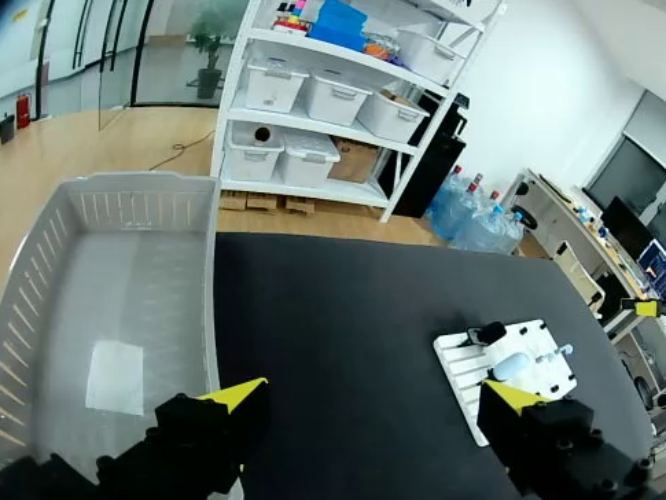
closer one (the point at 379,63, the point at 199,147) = The point at 379,63
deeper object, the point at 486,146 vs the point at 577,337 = The point at 486,146
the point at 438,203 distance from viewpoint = 2.05 meters
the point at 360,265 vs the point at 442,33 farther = The point at 442,33
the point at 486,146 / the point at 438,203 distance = 0.75 meters
